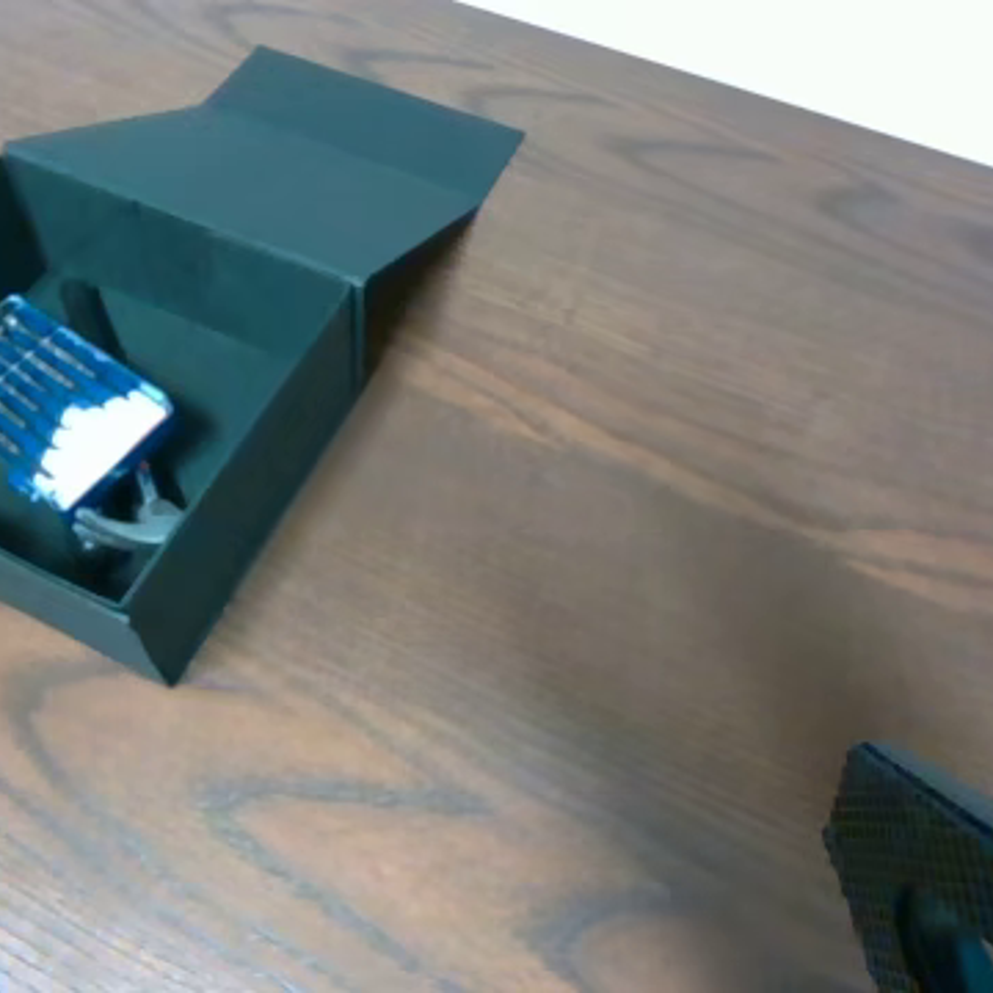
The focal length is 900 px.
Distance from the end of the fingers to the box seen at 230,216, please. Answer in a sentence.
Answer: That's about 38.5 cm.
